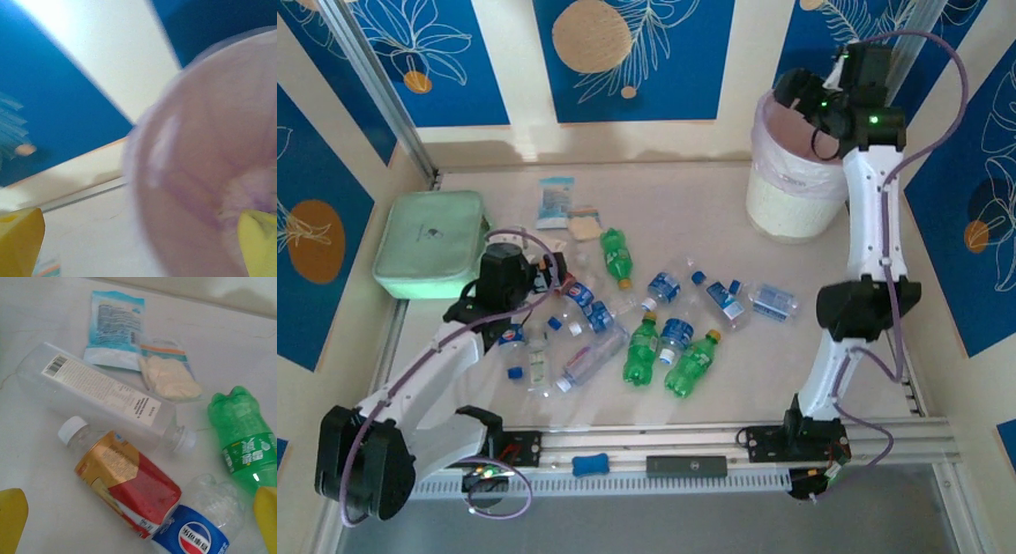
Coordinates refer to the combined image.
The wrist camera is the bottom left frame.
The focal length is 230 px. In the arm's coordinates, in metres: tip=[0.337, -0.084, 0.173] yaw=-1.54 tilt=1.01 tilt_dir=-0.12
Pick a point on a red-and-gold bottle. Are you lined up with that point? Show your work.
Red-and-gold bottle: at (127, 485)
Going straight down, the gripper lands at: (103, 530)
Error right in the image ≈ 0.013 m
Error up in the image ≈ 0.032 m
Image right, in the arm's axes = (cos(yaw), sin(yaw)) = (cos(-1.54), sin(-1.54)) = (0.031, -1.000)
Image up, in the arm's axes = (-sin(yaw), cos(yaw)) = (1.000, 0.031)
Move = error right × image right + error up × image up = 0.013 × (0.031, -1.000) + 0.032 × (1.000, 0.031) = (0.032, -0.012) m
Target = tip + move = (0.337, -0.084) + (0.032, -0.012) = (0.369, -0.096) m
Distance to move = √(0.032² + (-0.012)²) = 0.034 m
Lined up (within 0.02 m)? 0.034 ≥ 0.02, so no
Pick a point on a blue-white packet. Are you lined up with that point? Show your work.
Blue-white packet: at (116, 328)
Going straight down, the gripper lands at: (103, 530)
Error right in the image ≈ -0.003 m
Error up in the image ≈ 0.272 m
Image right, in the arm's axes = (cos(yaw), sin(yaw)) = (cos(-1.54), sin(-1.54)) = (0.031, -1.000)
Image up, in the arm's axes = (-sin(yaw), cos(yaw)) = (1.000, 0.031)
Move = error right × image right + error up × image up = -0.003 × (0.031, -1.000) + 0.272 × (1.000, 0.031) = (0.272, 0.011) m
Target = tip + move = (0.337, -0.084) + (0.272, 0.011) = (0.609, -0.073) m
Distance to move = √(0.272² + 0.011²) = 0.272 m
Lined up (within 0.02 m)? 0.272 ≥ 0.02, so no
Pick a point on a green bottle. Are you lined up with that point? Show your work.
Green bottle: at (248, 444)
Going straight down, the gripper lands at: (103, 530)
Error right in the image ≈ 0.146 m
Error up in the image ≈ 0.082 m
Image right, in the arm's axes = (cos(yaw), sin(yaw)) = (cos(-1.54), sin(-1.54)) = (0.031, -1.000)
Image up, in the arm's axes = (-sin(yaw), cos(yaw)) = (1.000, 0.031)
Move = error right × image right + error up × image up = 0.146 × (0.031, -1.000) + 0.082 × (1.000, 0.031) = (0.087, -0.143) m
Target = tip + move = (0.337, -0.084) + (0.087, -0.143) = (0.424, -0.227) m
Distance to move = √(0.087² + (-0.143)²) = 0.167 m
Lined up (within 0.02 m)? 0.167 ≥ 0.02, so no
